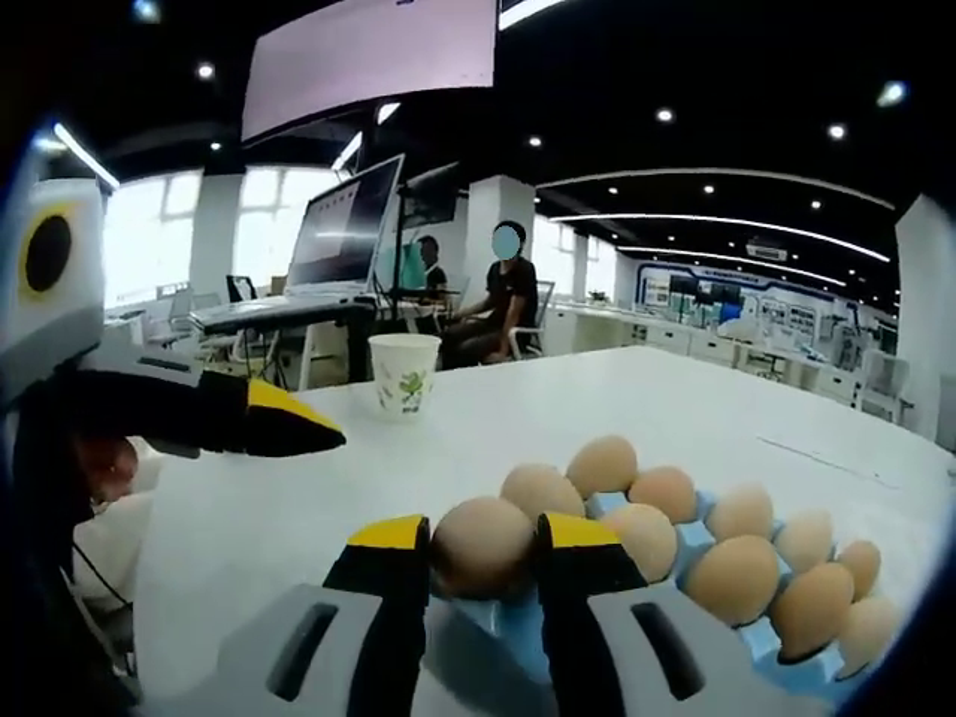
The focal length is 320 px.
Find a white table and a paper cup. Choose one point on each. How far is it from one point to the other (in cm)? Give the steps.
White table: pixel (717, 411), depth ≈ 38.8 cm
Paper cup: pixel (404, 372), depth ≈ 28.8 cm
Offset in the image plane ≈ 44.2 cm
Depth offset = 38.8 − 28.8 = 10.0 cm
Distance = √(offset in the image plane² + depth offset²) = √(44.2² + 10.0²) = 45.3 cm
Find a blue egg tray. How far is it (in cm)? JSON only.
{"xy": [508, 641], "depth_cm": 7.4}
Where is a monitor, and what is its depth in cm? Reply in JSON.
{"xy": [341, 227], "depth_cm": 48.8}
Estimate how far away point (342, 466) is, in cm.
21.9
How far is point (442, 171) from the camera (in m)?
1.433
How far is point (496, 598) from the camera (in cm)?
9.0
